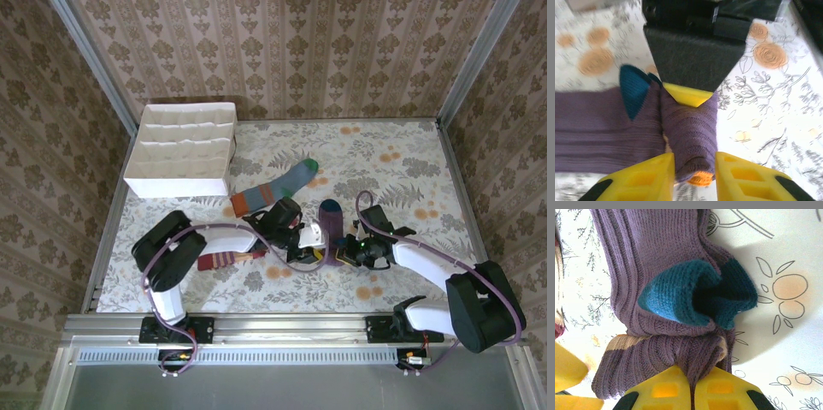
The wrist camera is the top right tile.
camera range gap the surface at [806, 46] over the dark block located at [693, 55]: 10.8 cm.
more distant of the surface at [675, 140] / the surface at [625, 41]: The surface at [625, 41].
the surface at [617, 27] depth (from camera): 21.0 cm.
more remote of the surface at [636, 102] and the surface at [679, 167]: The surface at [636, 102].
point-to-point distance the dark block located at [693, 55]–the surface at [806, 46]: 18.3 cm.
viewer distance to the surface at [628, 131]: 14.0 cm.
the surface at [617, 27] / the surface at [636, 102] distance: 12.8 cm.
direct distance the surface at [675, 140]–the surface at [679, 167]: 2.0 cm.
